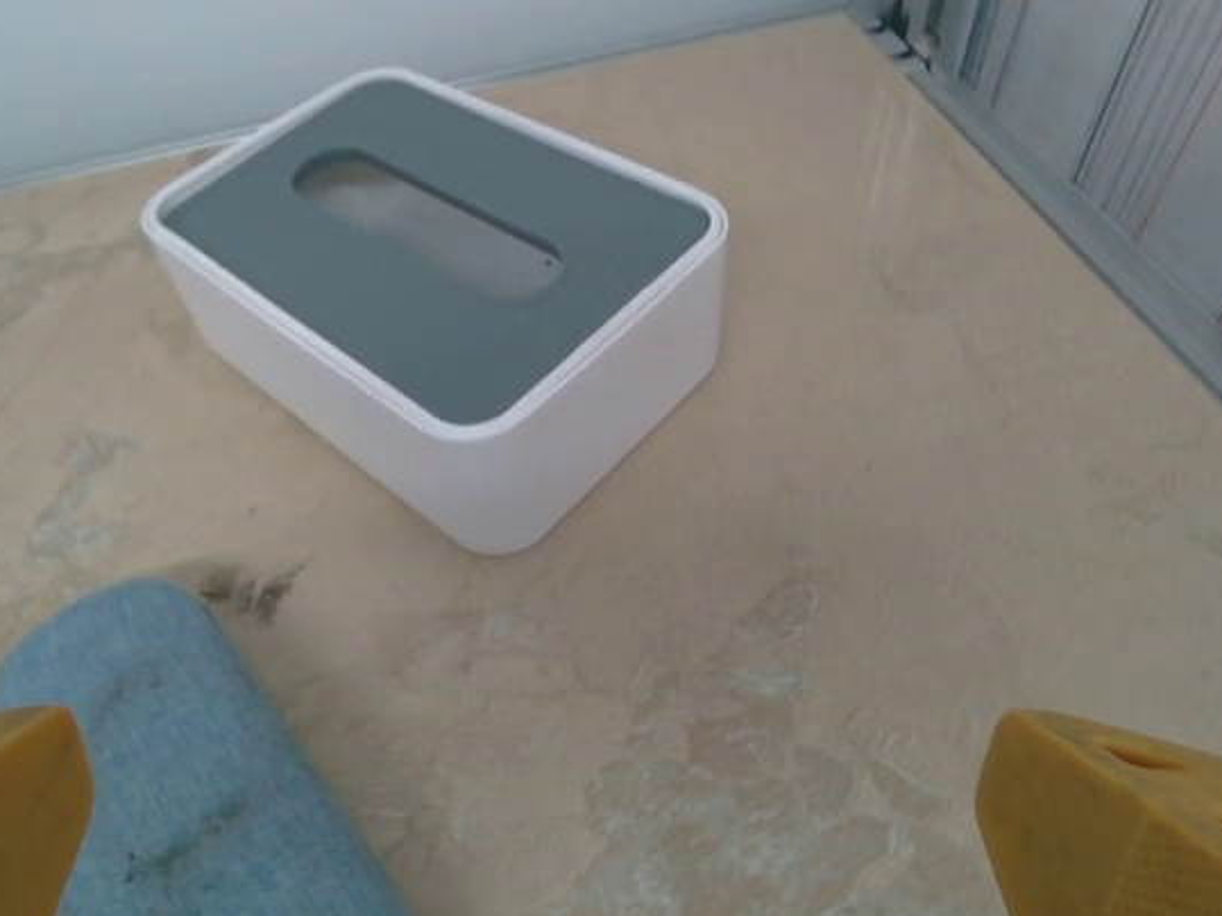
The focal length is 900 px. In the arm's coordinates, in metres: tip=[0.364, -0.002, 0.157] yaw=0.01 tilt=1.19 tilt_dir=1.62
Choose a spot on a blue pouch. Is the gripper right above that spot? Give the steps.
Blue pouch: pixel (214, 799)
Where the gripper would land: below the image
Error right in the image ≈ -0.085 m
Error up in the image ≈ 0.034 m
Image right, in the arm's axes = (cos(yaw), sin(yaw)) = (cos(0.01), sin(0.01)) = (1.000, 0.010)
Image up, in the arm's axes = (-sin(yaw), cos(yaw)) = (-0.010, 1.000)
Move = error right · image right + error up · image up = -0.085 · (1.000, 0.010) + 0.034 · (-0.010, 1.000) = (-0.085, 0.033) m
Goal = tip + move = (0.364, -0.002) + (-0.085, 0.033) = (0.279, 0.031) m
Length of the move = √((-0.085)² + 0.033²) = 0.091 m
Lined up (within 0.02 m)? 0.091 ≥ 0.02, so no
